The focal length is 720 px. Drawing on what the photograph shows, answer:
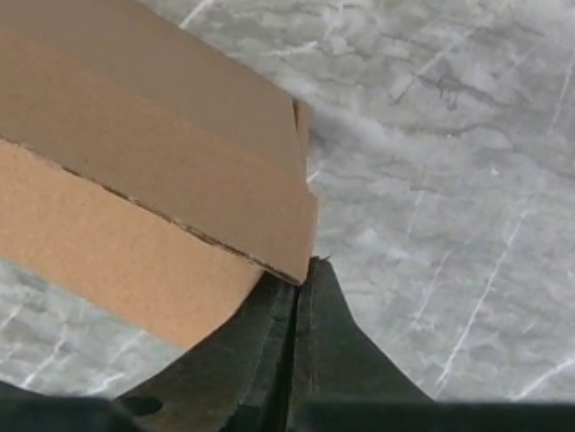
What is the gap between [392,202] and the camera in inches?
11.32

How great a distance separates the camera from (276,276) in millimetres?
131

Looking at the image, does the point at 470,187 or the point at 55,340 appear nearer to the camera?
the point at 470,187

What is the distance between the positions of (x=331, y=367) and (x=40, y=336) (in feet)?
0.845

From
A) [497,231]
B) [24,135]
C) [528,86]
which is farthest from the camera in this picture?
[497,231]

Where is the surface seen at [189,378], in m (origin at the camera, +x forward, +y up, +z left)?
(0.086, -0.019, 0.012)

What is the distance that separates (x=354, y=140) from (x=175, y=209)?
6.09 inches

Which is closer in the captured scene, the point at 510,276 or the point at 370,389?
the point at 370,389

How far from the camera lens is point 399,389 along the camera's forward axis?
0.271 feet

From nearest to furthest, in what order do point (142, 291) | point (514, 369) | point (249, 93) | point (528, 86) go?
point (142, 291) < point (249, 93) < point (528, 86) < point (514, 369)

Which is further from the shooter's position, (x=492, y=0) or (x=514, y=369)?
(x=514, y=369)

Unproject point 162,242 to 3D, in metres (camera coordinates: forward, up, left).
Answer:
(0.141, -0.005, 0.024)

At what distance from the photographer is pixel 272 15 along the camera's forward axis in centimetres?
26.1

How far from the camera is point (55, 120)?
0.136m

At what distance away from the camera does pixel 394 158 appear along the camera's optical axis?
28.0 centimetres

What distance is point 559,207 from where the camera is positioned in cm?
28.6

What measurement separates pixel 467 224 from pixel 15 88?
20.0cm

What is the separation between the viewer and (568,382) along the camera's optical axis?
31.8cm

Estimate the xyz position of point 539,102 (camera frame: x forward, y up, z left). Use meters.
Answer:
(0.269, 0.044, -0.098)

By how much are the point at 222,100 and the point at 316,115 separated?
72 millimetres

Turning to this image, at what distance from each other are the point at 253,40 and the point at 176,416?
21.0cm

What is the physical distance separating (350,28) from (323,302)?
0.552 ft

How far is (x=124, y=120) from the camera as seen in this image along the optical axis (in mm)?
144
